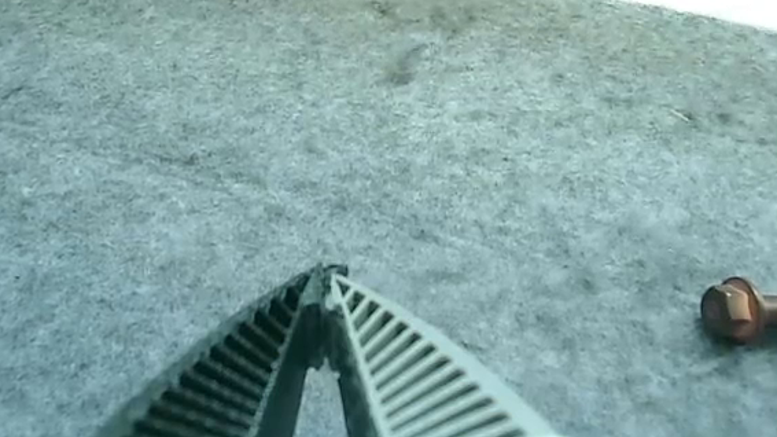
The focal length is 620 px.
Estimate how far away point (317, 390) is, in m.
0.189
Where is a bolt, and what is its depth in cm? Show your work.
Position in the image: (737, 314)
Opposite edges: (749, 281), (749, 342)
Span in the image = 342 - 281 = 61 px
True span ≈ 1.9 cm
Distance = focal length × true span / span in the image = 620 × 1.9 / 61 = 19.3 cm
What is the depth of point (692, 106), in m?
0.259
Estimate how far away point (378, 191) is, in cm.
23.4
